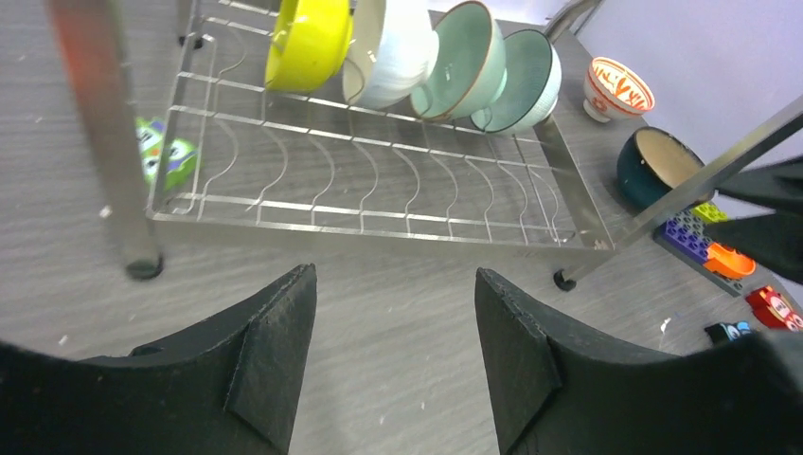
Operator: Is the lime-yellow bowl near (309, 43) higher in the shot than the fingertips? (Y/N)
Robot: Y.
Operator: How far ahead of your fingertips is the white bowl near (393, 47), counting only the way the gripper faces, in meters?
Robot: 0.240 meters.
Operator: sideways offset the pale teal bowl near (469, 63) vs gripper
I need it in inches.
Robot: 2.7 inches to the right.
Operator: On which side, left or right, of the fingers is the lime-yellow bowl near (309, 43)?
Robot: Left.
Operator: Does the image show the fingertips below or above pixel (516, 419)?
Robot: Above.
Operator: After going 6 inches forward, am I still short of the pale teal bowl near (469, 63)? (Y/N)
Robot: Y.
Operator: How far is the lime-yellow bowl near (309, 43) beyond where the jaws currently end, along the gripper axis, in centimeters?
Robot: 22.9 centimeters.
